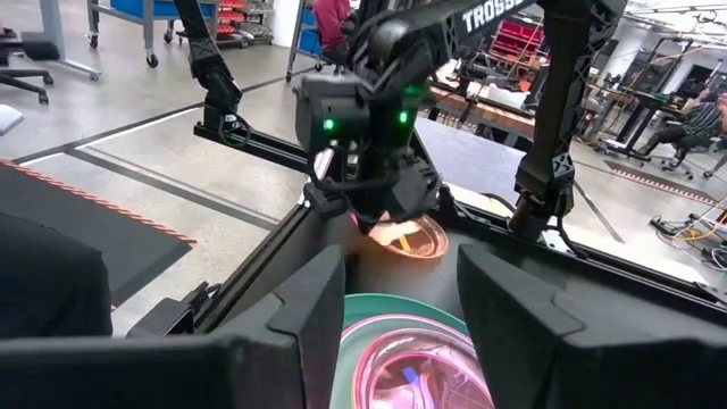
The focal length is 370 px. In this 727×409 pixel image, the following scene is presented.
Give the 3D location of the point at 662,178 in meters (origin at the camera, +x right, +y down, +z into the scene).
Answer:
(3.907, -0.341, 4.777)

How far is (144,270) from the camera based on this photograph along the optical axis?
58.29 inches

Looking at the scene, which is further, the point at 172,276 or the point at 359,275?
the point at 172,276

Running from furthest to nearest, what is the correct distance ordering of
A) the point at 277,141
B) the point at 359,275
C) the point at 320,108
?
1. the point at 277,141
2. the point at 359,275
3. the point at 320,108

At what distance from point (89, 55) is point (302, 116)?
4.38m

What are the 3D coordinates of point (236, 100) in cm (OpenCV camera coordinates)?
(-23.9, -19.9, 70.3)

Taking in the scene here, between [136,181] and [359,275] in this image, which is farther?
[136,181]

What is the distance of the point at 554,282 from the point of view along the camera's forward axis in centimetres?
56.8

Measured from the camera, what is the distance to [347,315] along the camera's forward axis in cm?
35.2

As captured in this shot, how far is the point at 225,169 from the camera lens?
2.37m

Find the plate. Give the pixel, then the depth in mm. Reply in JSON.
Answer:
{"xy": [411, 236], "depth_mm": 572}

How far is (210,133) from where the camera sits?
70.5cm

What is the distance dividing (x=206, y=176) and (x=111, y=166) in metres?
0.50

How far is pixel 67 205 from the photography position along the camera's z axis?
67.23 inches

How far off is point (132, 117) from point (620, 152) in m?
5.72

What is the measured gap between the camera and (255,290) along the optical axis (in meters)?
0.40

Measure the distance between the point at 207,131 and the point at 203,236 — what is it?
3.875 ft

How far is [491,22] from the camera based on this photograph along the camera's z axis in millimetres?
381
